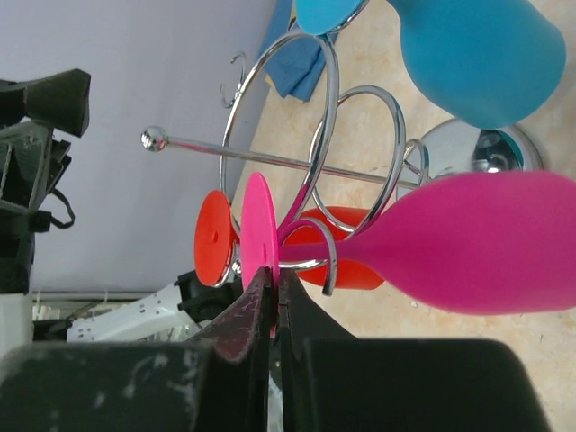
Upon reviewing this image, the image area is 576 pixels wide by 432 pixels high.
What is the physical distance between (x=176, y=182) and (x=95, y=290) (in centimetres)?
34.4

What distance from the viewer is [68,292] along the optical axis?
82.5 cm

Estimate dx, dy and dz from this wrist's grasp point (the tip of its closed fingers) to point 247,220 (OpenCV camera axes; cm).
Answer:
(-1.7, -2.0, 3.1)

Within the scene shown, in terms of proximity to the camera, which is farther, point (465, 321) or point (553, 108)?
point (465, 321)

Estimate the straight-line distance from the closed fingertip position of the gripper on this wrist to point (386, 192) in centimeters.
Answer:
7.8

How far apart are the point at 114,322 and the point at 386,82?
1.805 feet

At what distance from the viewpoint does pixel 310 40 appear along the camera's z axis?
590mm

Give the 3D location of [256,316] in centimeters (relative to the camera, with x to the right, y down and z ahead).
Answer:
(-0.8, 2.4, 8.8)

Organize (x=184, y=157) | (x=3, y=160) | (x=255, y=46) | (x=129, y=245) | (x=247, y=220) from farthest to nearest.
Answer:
(x=129, y=245) > (x=184, y=157) > (x=255, y=46) > (x=3, y=160) > (x=247, y=220)

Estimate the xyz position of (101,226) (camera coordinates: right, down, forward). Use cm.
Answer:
(-42.2, 1.7, 79.1)

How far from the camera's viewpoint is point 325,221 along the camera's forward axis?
0.319 meters

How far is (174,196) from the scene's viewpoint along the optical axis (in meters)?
0.834

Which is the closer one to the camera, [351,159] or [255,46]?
[351,159]

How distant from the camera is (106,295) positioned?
858 millimetres

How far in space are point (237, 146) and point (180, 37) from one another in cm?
25.4

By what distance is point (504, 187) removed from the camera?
0.167 m

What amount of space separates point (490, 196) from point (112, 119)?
0.710 metres

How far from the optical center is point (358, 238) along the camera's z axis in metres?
0.171

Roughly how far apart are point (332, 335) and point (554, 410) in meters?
0.314

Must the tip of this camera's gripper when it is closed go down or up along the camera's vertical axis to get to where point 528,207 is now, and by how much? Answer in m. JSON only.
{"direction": "up", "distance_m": 0.025}

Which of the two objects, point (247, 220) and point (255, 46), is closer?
point (247, 220)

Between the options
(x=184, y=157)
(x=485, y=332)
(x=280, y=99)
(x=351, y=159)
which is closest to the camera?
(x=485, y=332)

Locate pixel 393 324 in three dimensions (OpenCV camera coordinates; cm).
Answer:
(12.5, 12.5, 41.6)

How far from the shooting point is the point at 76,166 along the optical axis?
2.306 feet

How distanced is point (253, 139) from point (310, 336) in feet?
2.396

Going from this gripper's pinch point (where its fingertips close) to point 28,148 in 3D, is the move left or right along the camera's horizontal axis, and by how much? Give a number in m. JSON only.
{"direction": "left", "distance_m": 0.191}

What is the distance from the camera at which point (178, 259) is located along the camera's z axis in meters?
0.935
